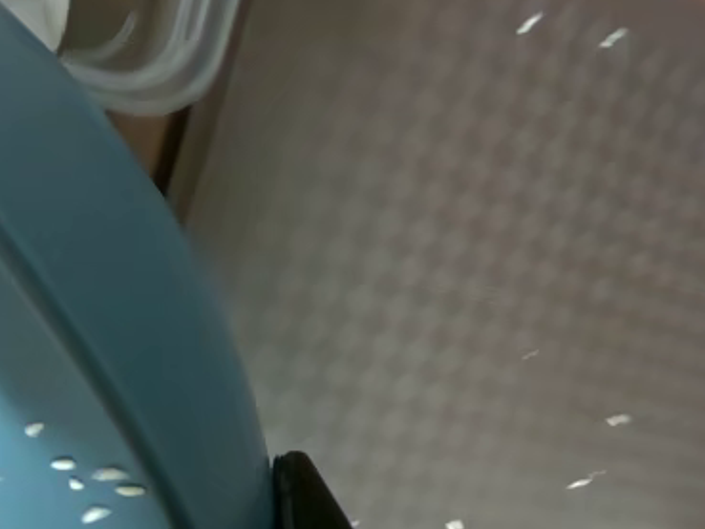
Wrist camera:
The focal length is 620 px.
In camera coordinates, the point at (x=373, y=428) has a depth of 293 mm.
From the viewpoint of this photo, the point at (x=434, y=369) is 300 mm away.
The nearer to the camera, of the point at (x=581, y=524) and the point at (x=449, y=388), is the point at (x=449, y=388).
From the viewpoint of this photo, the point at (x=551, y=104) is 299 mm away.
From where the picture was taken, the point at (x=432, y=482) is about 313 mm away.
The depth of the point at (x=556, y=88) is 298 mm.
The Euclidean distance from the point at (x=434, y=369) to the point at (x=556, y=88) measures 140 mm.
